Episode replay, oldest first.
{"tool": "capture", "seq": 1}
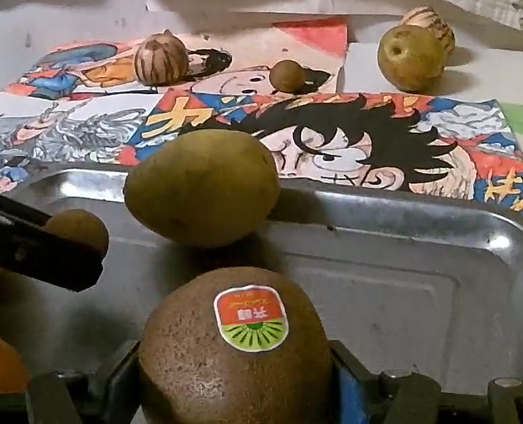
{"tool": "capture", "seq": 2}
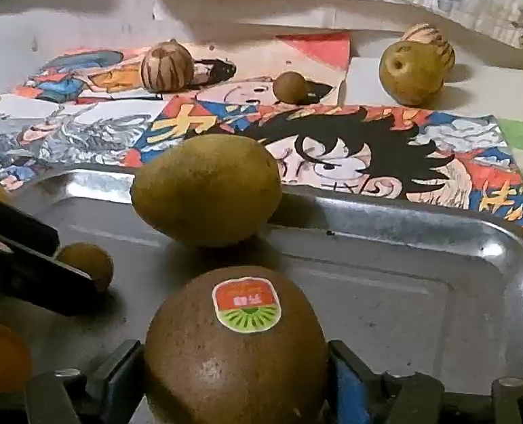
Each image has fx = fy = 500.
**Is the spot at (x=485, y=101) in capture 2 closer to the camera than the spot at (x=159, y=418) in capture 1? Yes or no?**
No

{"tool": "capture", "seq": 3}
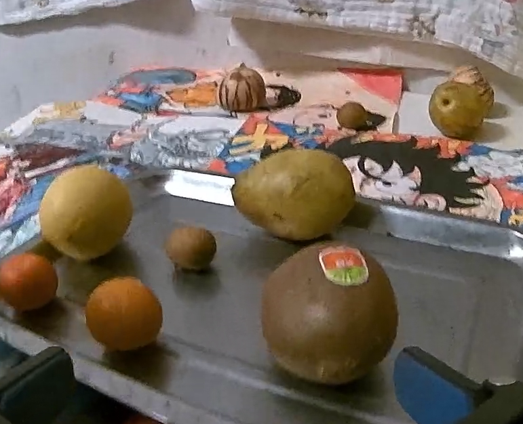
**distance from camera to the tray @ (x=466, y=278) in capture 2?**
Approx. 21.1 cm

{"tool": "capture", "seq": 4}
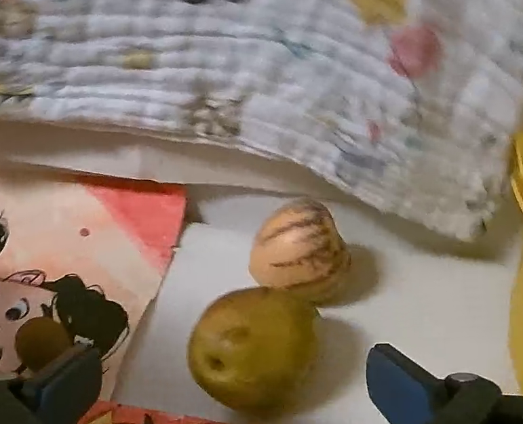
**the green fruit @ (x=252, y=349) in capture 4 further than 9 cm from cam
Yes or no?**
Yes

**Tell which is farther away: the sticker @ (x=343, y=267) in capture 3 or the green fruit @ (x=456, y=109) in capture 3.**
The green fruit

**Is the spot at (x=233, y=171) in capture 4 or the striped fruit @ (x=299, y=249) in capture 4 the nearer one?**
The striped fruit @ (x=299, y=249) in capture 4

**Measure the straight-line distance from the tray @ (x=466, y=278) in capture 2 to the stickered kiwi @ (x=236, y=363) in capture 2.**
Approx. 13.9 cm

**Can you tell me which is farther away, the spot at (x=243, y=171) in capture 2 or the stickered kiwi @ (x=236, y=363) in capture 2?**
The spot at (x=243, y=171) in capture 2

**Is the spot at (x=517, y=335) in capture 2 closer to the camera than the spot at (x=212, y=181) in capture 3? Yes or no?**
Yes

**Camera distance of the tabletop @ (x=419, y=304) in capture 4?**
Approx. 27.6 cm

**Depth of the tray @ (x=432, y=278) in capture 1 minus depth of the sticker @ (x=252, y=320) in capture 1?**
Approx. 8.8 cm

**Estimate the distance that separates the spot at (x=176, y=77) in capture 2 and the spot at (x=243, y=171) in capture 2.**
Approx. 26.0 cm

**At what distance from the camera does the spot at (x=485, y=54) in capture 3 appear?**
Approx. 49.1 cm

